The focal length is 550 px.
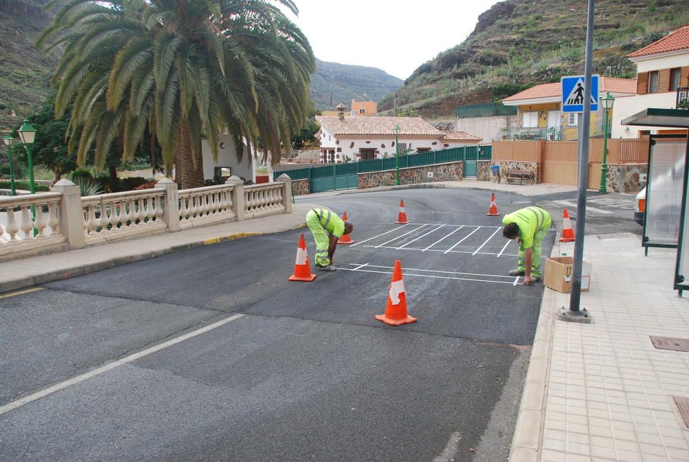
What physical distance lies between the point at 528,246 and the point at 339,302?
3376mm

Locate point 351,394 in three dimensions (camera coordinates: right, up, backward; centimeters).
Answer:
(7, -157, -529)

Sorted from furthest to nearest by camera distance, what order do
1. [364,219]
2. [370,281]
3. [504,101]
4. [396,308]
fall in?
[504,101] → [364,219] → [370,281] → [396,308]

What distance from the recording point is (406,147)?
189ft

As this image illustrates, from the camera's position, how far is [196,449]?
4.27 meters

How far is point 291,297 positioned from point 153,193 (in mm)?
7209

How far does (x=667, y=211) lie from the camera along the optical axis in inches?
410

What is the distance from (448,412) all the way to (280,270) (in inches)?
241

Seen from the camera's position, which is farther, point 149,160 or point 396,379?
point 149,160

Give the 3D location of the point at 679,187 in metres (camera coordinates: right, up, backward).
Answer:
(6.33, 0.82, -10.43)

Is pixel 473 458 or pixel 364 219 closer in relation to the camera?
pixel 473 458

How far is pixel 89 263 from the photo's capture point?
10617mm

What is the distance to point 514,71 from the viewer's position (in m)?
79.2

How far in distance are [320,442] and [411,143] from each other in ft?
182

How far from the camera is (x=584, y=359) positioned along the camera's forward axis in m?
5.91

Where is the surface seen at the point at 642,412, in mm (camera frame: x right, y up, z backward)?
(2559, -1556, -4730)

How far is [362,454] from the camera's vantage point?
4242mm

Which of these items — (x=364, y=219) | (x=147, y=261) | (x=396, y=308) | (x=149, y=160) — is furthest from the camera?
(x=149, y=160)

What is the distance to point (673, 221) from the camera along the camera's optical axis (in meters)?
10.5

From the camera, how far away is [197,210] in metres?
15.9

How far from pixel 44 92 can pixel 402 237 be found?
60360 mm

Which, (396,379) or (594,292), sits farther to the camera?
(594,292)

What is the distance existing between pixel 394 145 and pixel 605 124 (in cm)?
3452
